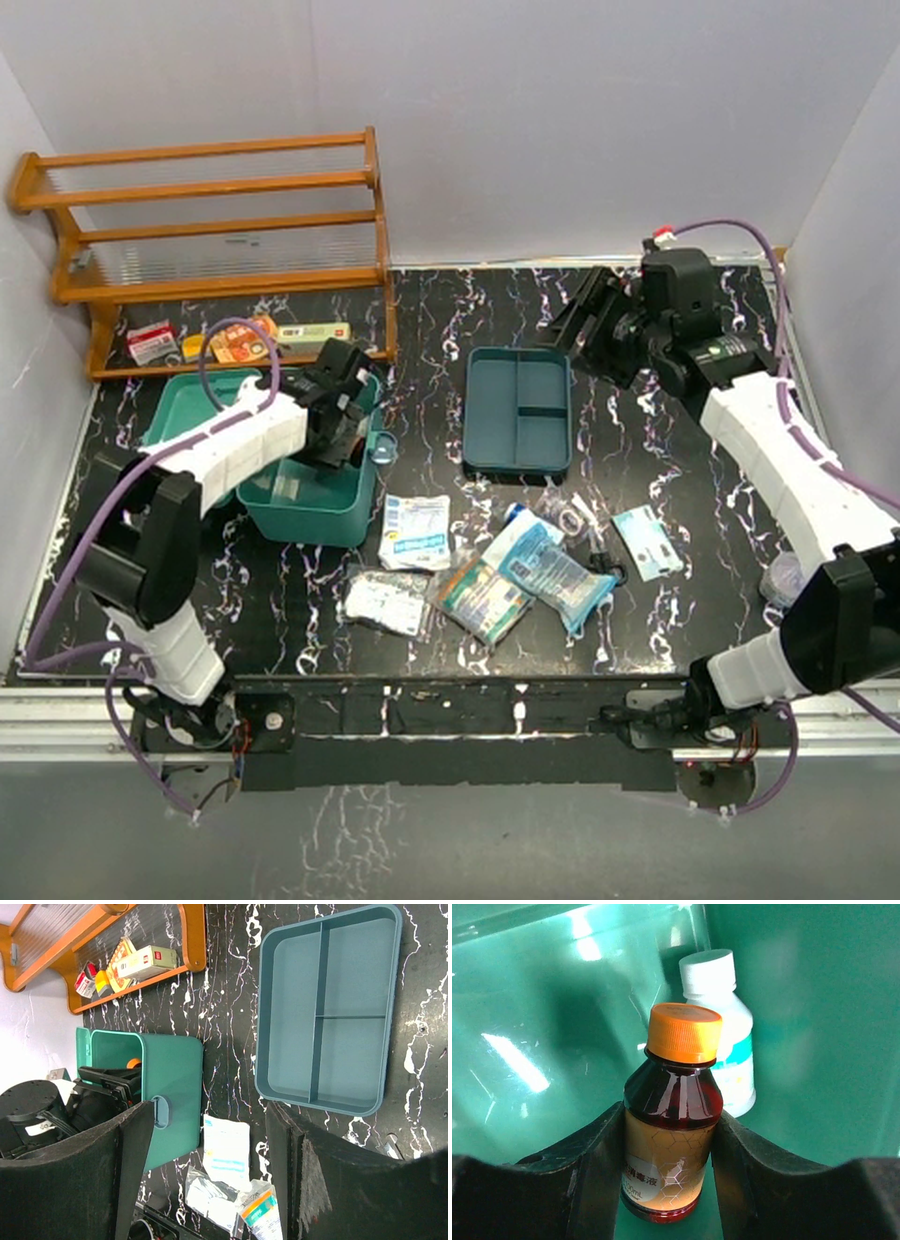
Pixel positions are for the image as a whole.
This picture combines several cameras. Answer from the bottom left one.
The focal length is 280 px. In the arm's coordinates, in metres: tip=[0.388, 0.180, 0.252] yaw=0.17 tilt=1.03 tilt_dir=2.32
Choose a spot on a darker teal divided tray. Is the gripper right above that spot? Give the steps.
Darker teal divided tray: at (326, 1009)
Going straight down, the gripper lands at: (346, 1077)
Error right in the picture: about -0.026 m
Error up in the picture: about 0.082 m
Picture right, in the arm's axes = (cos(yaw), sin(yaw)) = (cos(0.17), sin(0.17)) = (0.986, 0.169)
Picture up, in the arm's axes = (-sin(yaw), cos(yaw)) = (-0.169, 0.986)
Move = error right * picture right + error up * picture up = -0.026 * (0.986, 0.169) + 0.082 * (-0.169, 0.986) = (-0.039, 0.076) m
Target = tip + move = (0.388, 0.180) + (-0.039, 0.076) = (0.349, 0.256) m
Distance to move = sqrt((-0.039)^2 + 0.076^2) = 0.085 m
Lined up (within 0.02 m)? 0.085 >= 0.02, so no
